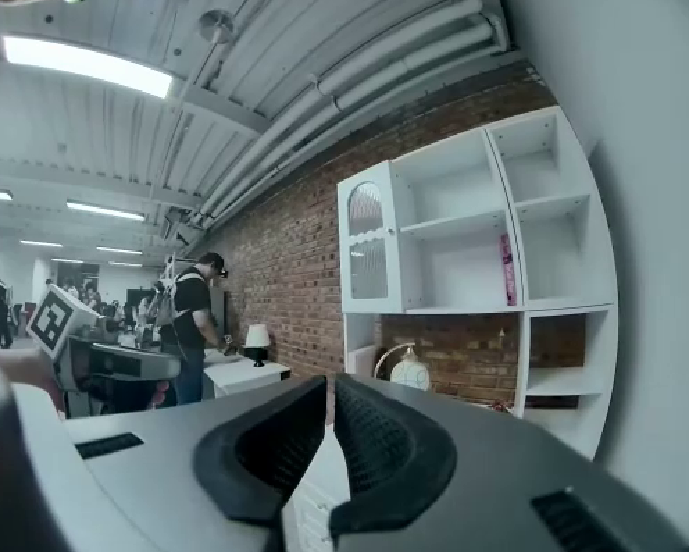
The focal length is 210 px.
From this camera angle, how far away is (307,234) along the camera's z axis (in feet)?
5.380

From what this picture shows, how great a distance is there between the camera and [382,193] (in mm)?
855

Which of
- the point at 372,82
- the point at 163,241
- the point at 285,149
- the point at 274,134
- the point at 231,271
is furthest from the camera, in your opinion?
the point at 163,241

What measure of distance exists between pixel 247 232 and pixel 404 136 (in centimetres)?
197.0

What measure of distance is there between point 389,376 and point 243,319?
1814mm

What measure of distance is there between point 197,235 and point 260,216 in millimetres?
2020

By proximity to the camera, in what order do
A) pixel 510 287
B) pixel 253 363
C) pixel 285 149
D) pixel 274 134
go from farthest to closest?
pixel 253 363 > pixel 285 149 > pixel 274 134 > pixel 510 287

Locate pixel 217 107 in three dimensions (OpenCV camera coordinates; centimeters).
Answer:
(-96.9, -130.6, 118.7)

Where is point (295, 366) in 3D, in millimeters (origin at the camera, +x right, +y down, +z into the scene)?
(-402, 752, 1637)

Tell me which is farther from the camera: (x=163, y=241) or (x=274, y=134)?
(x=163, y=241)

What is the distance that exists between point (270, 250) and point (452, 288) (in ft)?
5.449

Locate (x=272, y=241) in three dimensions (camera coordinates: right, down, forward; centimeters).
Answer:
(-69.9, -34.0, 196.5)

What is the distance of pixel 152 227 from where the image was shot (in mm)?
2899

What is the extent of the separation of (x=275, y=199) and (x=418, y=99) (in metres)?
1.553

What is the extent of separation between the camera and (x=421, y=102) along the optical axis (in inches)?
42.33

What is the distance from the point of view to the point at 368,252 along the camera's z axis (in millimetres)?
898

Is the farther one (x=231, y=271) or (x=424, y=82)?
(x=231, y=271)

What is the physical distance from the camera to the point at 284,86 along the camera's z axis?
1260mm

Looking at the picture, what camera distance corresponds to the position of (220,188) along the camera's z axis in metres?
1.968

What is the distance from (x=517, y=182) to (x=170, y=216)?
434.5 cm

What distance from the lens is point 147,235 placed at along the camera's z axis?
284.8cm

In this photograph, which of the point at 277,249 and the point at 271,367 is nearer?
the point at 271,367

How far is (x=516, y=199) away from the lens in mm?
719
